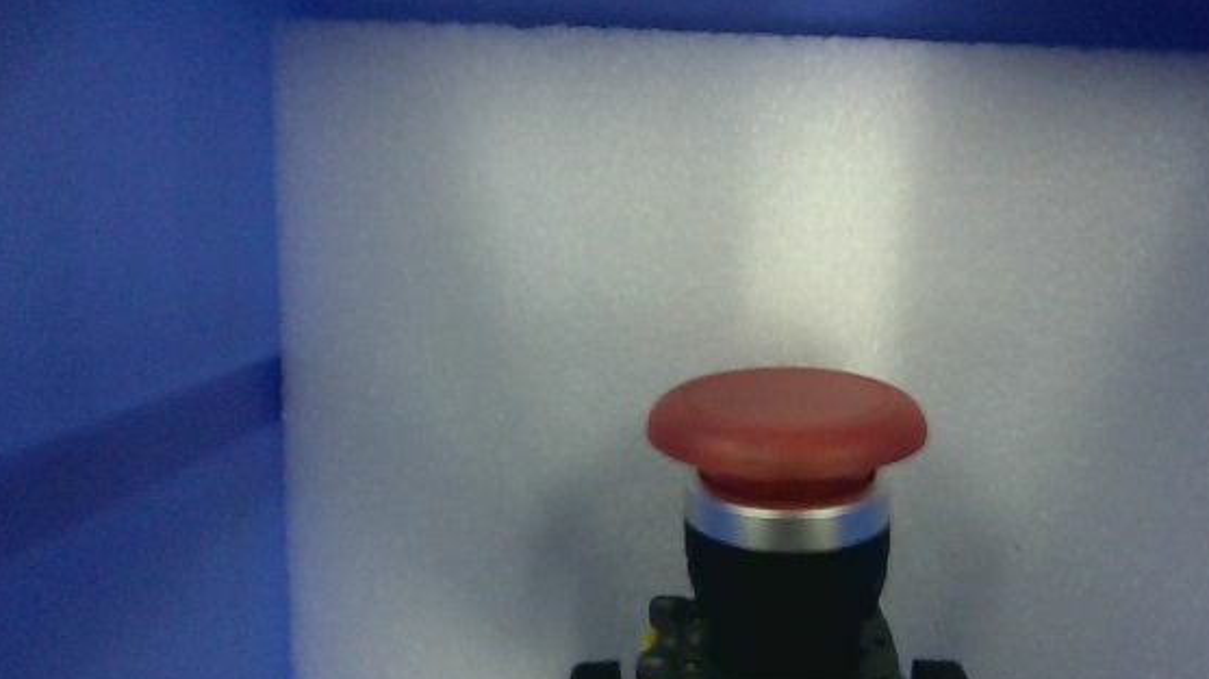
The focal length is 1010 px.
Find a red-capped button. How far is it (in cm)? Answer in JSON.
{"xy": [784, 439], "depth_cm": 13.3}
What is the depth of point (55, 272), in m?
0.112
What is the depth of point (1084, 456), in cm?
16.2
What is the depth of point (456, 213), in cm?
15.8
